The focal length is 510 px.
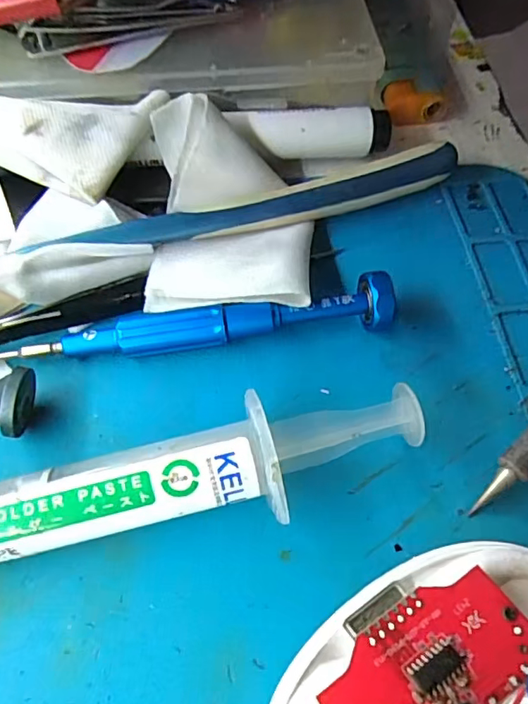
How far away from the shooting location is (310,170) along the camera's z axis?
0.19 meters

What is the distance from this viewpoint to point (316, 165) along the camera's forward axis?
0.620ft

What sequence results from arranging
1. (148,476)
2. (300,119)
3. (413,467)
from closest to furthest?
1. (148,476)
2. (413,467)
3. (300,119)

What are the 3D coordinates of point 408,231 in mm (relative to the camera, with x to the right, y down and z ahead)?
(48, -39, 175)

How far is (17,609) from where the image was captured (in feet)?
0.37

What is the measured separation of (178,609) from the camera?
113 millimetres

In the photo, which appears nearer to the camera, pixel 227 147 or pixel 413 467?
pixel 413 467

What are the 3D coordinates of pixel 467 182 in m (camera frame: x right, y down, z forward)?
(0.071, -0.059, 0.188)

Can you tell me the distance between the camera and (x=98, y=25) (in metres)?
0.17

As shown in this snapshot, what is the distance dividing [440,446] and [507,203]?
98mm

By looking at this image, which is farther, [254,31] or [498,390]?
[254,31]

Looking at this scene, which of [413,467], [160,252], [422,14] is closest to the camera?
[413,467]

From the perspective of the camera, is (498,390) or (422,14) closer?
(498,390)

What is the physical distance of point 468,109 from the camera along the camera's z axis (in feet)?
0.69

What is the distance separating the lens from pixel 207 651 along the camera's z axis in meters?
0.11

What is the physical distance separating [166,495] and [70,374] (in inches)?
2.18

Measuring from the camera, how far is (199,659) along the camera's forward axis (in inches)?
4.23

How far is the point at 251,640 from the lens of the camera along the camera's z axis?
11.0cm

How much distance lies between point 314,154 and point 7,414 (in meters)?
0.13

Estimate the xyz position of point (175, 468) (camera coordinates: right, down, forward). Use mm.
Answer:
(-19, 26, 111)

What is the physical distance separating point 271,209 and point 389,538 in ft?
0.33

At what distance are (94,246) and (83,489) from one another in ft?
0.23
